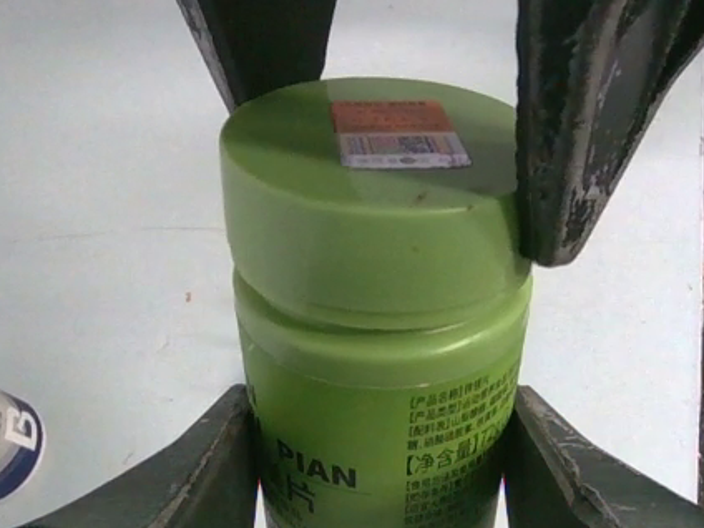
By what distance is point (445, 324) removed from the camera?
9.9cm

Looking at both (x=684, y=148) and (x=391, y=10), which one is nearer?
(x=684, y=148)

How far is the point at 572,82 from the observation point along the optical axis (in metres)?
0.075

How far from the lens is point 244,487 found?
0.103m

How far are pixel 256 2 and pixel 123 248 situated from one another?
0.955 ft

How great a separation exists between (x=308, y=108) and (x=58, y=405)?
11.00 inches

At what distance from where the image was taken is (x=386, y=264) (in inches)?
3.65

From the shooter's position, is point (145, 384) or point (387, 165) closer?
point (387, 165)

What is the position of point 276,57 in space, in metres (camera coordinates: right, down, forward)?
(-0.012, -0.033, 0.118)

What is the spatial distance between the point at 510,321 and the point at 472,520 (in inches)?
1.72

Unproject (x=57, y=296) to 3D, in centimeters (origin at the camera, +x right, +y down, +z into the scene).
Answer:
(-15.0, 1.7, 37.5)

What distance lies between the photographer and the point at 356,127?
109 millimetres

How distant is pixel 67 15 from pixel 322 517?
0.447 metres

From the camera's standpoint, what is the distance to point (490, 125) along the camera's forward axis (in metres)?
0.111

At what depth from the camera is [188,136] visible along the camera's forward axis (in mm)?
408

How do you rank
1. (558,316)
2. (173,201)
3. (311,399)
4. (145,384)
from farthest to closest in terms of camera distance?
(173,201)
(145,384)
(558,316)
(311,399)

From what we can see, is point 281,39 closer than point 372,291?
No

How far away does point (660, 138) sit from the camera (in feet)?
1.148

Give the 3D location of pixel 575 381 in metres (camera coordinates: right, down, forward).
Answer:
(0.096, 0.050, 0.299)

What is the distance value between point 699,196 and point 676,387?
9.8 cm

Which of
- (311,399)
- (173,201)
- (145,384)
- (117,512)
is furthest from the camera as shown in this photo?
(173,201)

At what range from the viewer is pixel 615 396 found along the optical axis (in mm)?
293
